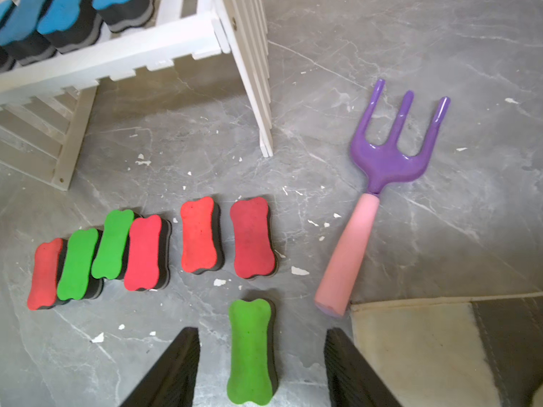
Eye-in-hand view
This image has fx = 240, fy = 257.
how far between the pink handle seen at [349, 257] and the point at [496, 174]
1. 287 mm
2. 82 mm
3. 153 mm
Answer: 3
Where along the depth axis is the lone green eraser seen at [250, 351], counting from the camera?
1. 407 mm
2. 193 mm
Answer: 2
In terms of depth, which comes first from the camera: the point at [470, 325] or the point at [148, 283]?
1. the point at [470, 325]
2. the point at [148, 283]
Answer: 1
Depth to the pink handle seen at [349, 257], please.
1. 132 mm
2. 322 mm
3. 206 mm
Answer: 3
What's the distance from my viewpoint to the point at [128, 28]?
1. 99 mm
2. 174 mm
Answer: 2
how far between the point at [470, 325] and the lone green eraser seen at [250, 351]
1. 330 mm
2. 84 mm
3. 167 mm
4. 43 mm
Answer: 3
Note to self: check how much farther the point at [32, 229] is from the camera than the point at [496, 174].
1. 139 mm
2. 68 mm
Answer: 2
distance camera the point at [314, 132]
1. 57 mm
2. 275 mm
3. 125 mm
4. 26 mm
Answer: 2
